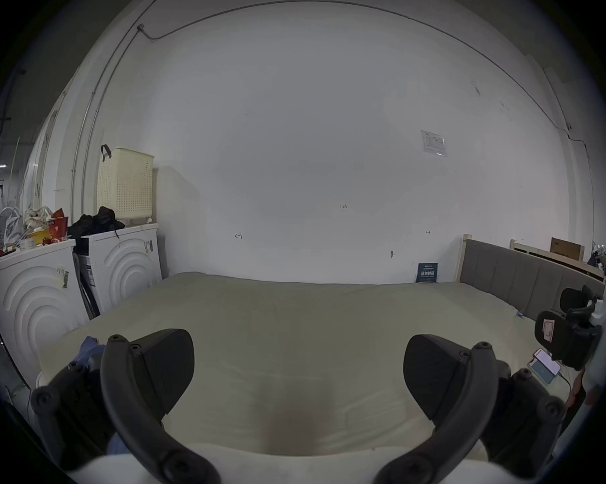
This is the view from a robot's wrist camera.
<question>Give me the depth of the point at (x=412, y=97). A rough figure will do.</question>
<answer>~944mm</answer>
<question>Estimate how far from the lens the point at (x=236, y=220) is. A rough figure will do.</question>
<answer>~1125mm</answer>
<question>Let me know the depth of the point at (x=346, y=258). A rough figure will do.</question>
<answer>~1132mm</answer>
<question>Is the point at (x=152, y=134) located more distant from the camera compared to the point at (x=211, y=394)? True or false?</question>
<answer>true</answer>
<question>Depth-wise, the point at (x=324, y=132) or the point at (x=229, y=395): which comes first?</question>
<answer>the point at (x=229, y=395)</answer>
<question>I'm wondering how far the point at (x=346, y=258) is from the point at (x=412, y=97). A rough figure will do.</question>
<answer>~1276mm</answer>
